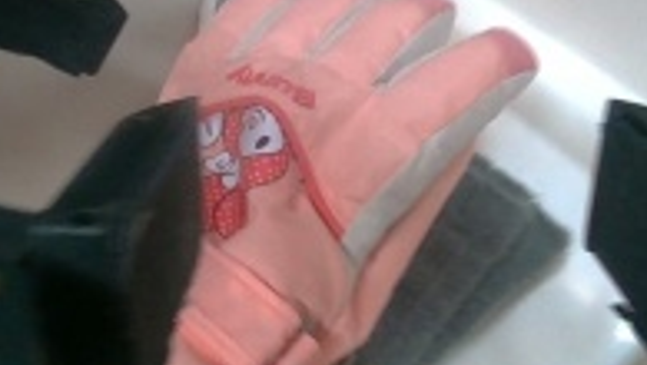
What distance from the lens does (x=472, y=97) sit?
228 millimetres

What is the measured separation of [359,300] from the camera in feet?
0.703

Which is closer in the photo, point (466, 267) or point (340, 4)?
point (340, 4)

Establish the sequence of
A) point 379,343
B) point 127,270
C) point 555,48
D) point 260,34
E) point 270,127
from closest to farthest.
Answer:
point 127,270, point 270,127, point 260,34, point 379,343, point 555,48

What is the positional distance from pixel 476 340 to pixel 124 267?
23.9 centimetres

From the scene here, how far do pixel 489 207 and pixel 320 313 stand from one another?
12.1cm

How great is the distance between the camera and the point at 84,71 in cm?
18.5

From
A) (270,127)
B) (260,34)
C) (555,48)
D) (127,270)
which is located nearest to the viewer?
(127,270)

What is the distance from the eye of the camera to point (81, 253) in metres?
0.070

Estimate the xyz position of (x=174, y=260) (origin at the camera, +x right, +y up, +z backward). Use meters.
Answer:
(-0.018, -0.009, -0.088)

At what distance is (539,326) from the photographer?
288 mm

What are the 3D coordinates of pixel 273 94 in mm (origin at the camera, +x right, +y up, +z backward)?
(-15, 27, -221)

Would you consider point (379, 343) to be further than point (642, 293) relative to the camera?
Yes

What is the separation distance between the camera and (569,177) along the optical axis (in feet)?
1.032

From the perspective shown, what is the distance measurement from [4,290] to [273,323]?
0.124 m

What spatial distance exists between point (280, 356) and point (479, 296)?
12.0cm

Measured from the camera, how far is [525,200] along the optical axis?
300 mm

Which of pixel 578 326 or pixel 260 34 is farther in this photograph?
pixel 578 326

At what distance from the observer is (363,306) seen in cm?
21.7

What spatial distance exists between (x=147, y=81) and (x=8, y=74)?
0.056 metres

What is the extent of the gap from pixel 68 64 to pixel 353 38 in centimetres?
9.7

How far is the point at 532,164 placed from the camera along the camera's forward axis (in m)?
0.321

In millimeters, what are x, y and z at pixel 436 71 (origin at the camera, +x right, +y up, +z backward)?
(36, 36, -230)
